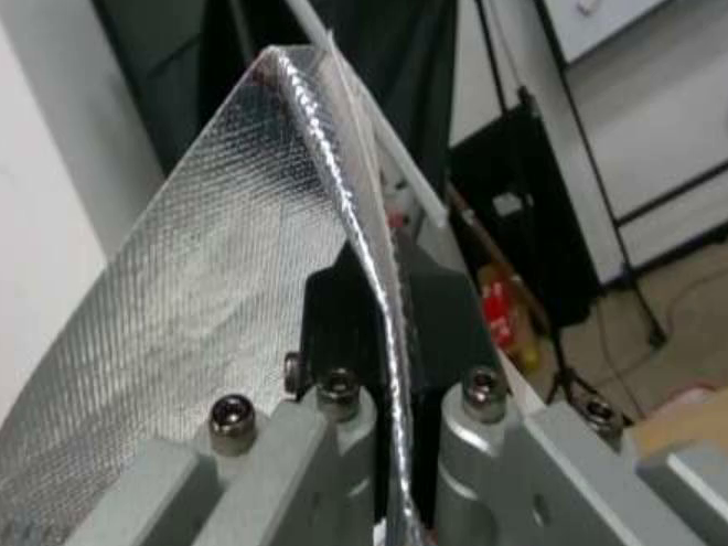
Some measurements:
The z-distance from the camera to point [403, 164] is 111.5 centimetres.
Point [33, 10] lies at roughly 79.0 centimetres from the camera.
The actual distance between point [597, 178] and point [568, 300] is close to 51.7 centimetres.
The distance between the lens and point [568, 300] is 256.5 centimetres.
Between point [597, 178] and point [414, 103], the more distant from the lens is point [597, 178].
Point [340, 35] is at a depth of 109.2 centimetres.
